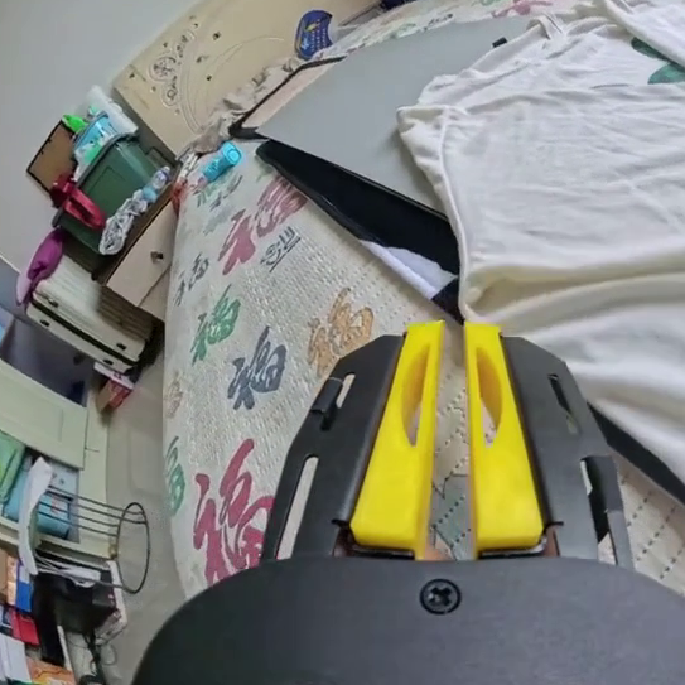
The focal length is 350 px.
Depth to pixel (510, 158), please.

In camera coordinates, pixel (510, 158) has a depth of 0.335 meters.

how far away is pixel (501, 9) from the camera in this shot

Pixel (501, 9) sits 0.683 meters from the camera.

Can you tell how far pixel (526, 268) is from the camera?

Judging by eye, pixel (526, 268) is 0.247 meters from the camera.

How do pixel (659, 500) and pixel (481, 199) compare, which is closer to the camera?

Weighing pixel (659, 500) against pixel (481, 199) for camera distance, the nearer is pixel (659, 500).

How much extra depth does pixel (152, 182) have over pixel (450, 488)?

Depth-wise, pixel (152, 182) exceeds pixel (450, 488) by 1.773 meters.

